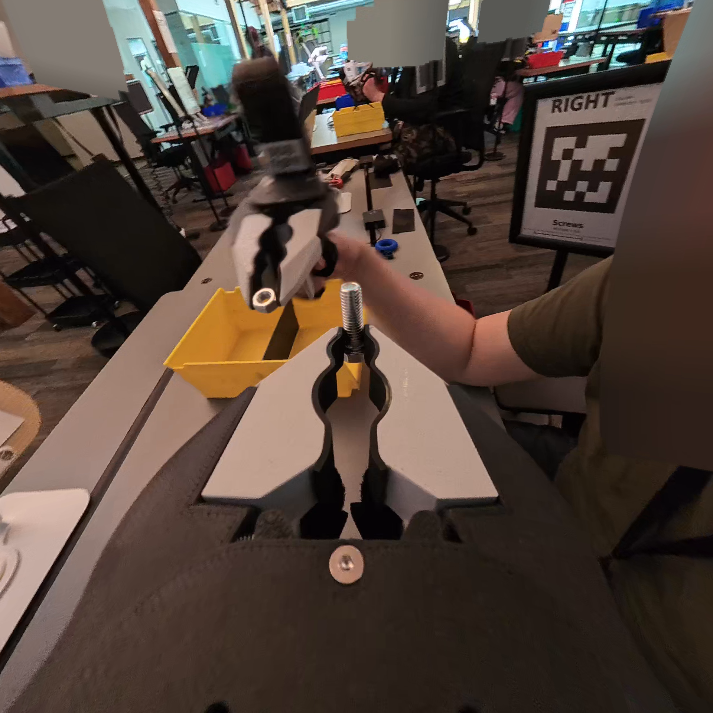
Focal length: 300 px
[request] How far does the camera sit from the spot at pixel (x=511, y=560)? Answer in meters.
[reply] around 0.054 meters
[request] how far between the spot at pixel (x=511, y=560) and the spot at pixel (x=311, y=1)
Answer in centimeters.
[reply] around 733.4 centimeters
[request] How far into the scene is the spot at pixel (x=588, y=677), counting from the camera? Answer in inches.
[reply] around 1.5 inches
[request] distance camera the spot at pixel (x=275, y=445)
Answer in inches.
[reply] around 3.0 inches
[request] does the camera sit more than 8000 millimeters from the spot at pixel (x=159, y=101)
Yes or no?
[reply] no
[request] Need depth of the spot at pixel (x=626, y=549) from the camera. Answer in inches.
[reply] around 11.6 inches
